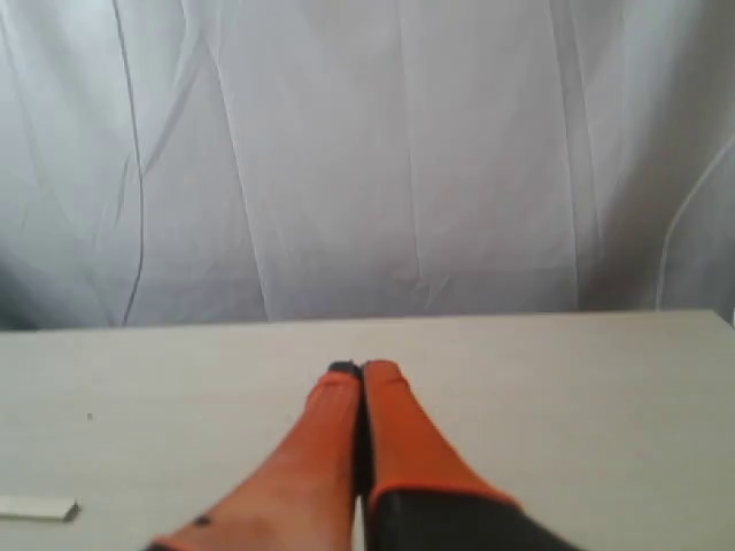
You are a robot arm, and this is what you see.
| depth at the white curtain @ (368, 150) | 76.5 centimetres |
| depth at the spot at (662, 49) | 67.1 centimetres |
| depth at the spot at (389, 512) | 6.8 centimetres |
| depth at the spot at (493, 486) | 45.7 centimetres |
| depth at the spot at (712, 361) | 59.6 centimetres |
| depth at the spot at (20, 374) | 67.7 centimetres |
